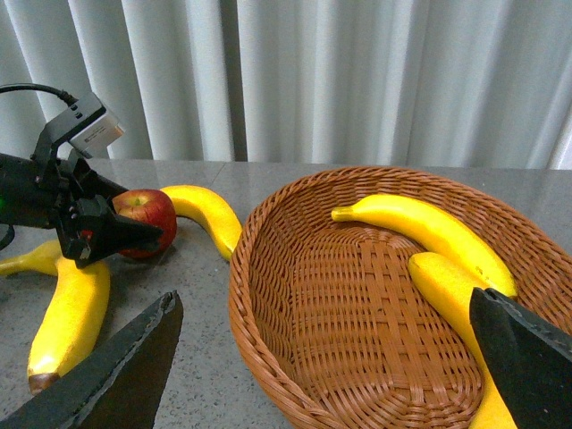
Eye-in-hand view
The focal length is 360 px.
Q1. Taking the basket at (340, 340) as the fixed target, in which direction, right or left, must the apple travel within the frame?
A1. right

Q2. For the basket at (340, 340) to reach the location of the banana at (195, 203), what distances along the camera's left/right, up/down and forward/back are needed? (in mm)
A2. left: 150, up: 112, forward: 149

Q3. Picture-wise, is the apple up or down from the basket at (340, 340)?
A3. up

